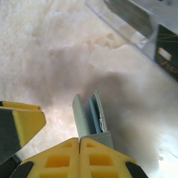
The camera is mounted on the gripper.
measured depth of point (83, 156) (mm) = 68
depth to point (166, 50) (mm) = 118
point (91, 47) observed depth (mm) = 210
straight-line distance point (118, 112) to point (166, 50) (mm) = 89
